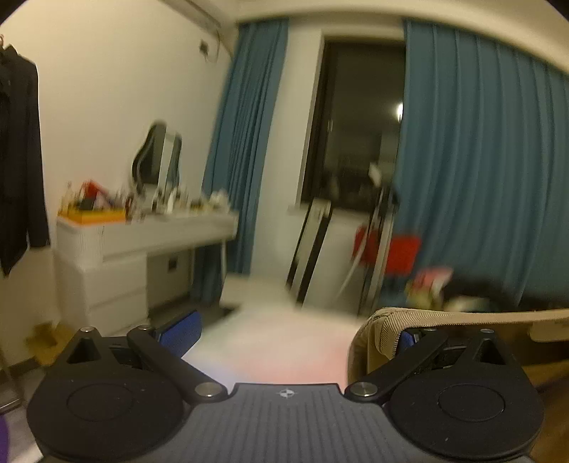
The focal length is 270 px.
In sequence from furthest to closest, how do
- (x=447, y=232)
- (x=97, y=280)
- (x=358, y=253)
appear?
(x=447, y=232), (x=358, y=253), (x=97, y=280)

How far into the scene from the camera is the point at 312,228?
1326 millimetres

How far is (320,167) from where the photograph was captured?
72.13 inches

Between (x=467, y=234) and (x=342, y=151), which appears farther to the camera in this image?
(x=342, y=151)

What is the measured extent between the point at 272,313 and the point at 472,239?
1.387 metres

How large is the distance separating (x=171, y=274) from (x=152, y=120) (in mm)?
1073

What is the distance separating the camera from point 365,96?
1.626 m

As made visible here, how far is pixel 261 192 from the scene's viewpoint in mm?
1880

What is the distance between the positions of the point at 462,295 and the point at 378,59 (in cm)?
169.0

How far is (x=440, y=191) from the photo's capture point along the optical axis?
1407 millimetres

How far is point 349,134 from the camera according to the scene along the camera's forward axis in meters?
1.729

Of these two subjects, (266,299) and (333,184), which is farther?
(333,184)

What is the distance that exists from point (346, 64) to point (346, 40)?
0.230 metres

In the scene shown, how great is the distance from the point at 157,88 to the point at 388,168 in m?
1.536

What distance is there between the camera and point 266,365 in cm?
48.5

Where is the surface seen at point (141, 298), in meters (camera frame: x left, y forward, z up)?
(0.700, 1.136, -0.245)

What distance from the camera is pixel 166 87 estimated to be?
123.9cm

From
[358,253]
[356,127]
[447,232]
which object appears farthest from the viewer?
[356,127]

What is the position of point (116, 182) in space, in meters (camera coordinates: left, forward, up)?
(0.883, 1.145, 0.340)

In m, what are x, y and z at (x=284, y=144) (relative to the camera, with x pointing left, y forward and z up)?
(0.014, 1.772, 0.722)

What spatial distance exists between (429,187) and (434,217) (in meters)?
0.189

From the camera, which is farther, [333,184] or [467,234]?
[333,184]

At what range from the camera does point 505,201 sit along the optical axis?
4.042ft
